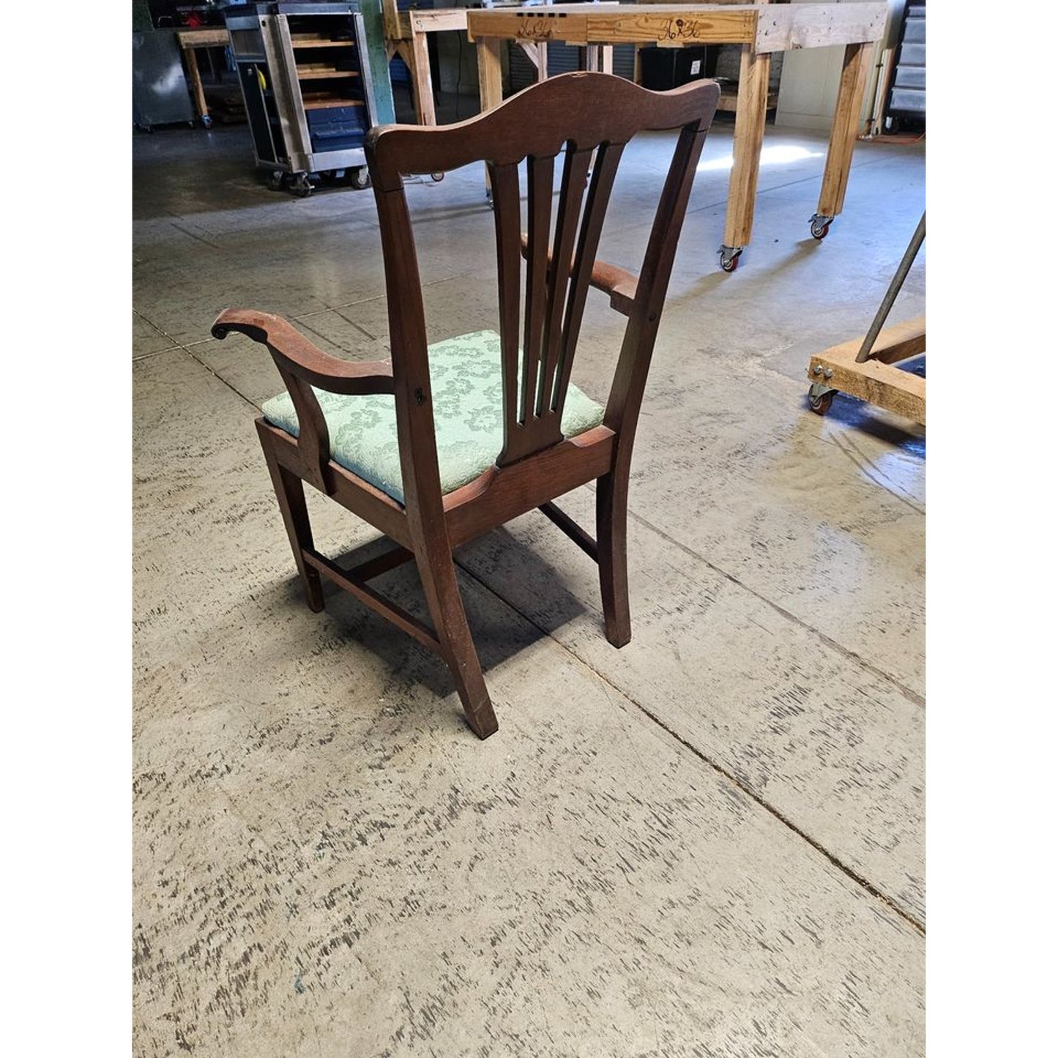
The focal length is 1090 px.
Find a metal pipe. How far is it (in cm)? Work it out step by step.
Location: (892, 292)
Edge pixels: (859, 363), (925, 214)
Span in the image = √((925 − 859)² + (363 − 214)²) = 163 px
Physical span ≈ 36.4 cm
Depth = focal length × physical span ÷ span in the image = 1090 × 36.4 ÷ 163 = 243.4 cm
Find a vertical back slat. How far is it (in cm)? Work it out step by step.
Location: (508, 285)
Edge pixels: (506, 165), (512, 449)
Span in the image = √((512 − 506)² + (449 − 165)²) = 284 px
Physical span ≈ 35.3 cm
Depth = focal length × physical span ÷ span in the image = 1090 × 35.3 ÷ 284 = 135.5 cm
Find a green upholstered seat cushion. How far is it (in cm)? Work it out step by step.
Location: (452, 417)
Edge pixels: (268, 420), (598, 404)
Span in the image = √((598 − 268)² + (420 − 404)²) = 330 px
Physical span ≈ 51.1 cm
Depth = focal length × physical span ÷ span in the image = 1090 × 51.1 ÷ 330 = 168.8 cm
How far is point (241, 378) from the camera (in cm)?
296.7
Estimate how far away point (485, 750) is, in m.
1.732
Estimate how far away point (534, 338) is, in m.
1.465
